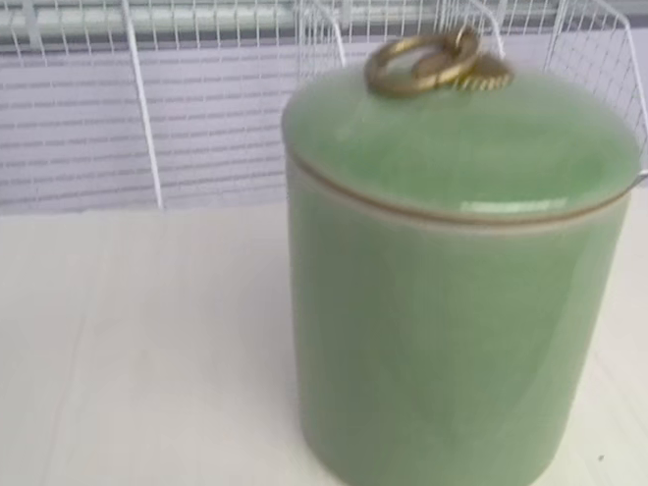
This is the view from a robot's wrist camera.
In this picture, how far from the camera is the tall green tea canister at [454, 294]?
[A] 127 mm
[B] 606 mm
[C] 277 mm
A
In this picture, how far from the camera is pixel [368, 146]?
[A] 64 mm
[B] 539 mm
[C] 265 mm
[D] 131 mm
D
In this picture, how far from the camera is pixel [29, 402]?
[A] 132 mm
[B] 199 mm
B
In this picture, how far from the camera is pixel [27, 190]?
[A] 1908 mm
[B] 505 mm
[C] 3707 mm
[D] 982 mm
B
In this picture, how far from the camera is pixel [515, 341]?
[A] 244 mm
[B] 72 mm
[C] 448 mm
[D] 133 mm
D
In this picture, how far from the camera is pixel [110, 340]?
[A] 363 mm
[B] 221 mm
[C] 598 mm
B
